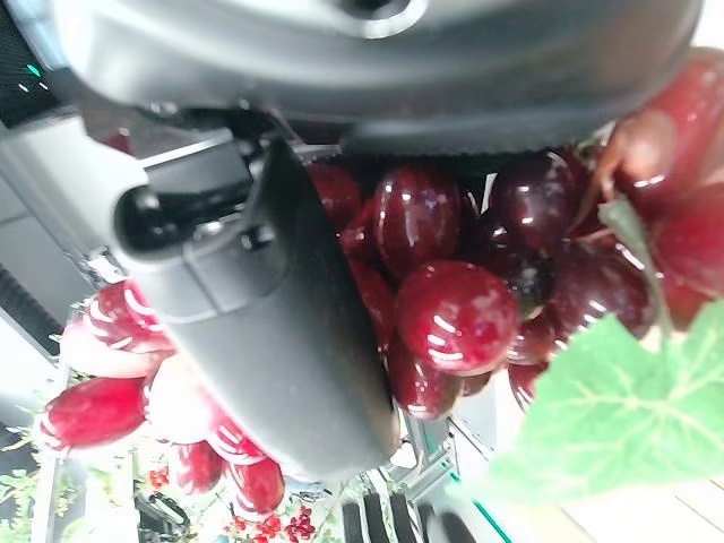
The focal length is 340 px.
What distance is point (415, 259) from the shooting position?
0.085 metres

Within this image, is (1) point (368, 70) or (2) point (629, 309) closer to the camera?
(1) point (368, 70)

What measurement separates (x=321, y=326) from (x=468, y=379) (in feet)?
0.168

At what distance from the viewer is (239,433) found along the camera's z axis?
92 millimetres

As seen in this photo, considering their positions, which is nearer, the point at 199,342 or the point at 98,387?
the point at 199,342

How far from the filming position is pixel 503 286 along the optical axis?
0.073m

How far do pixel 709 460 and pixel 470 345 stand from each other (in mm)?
55

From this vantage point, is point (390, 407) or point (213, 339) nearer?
point (213, 339)

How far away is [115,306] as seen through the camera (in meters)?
0.087

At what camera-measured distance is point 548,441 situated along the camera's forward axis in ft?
0.254

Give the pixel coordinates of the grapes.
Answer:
(453,306)

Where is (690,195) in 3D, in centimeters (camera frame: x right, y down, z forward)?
(7.1, -1.8, 7.2)

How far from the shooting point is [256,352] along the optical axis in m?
0.063

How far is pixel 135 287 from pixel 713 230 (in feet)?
0.421

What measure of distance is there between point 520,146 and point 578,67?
20mm

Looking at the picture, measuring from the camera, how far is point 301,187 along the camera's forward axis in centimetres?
6.3

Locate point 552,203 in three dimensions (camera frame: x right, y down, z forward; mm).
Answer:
(46, -19, 81)

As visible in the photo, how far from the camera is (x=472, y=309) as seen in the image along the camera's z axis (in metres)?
0.070
